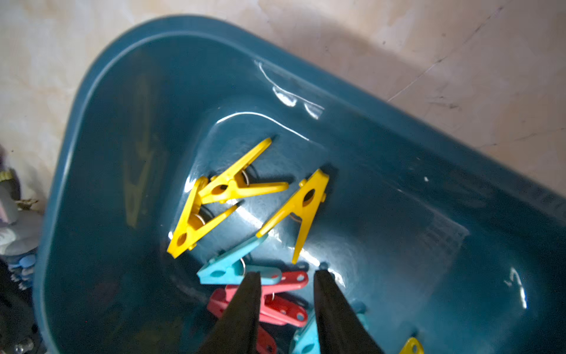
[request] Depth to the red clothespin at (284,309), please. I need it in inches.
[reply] 5.2
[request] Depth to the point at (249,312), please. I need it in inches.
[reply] 2.8
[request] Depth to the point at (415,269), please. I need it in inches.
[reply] 4.8
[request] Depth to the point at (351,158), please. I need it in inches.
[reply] 4.7
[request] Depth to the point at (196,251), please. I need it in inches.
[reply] 5.6
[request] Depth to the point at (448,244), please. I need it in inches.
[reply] 4.6
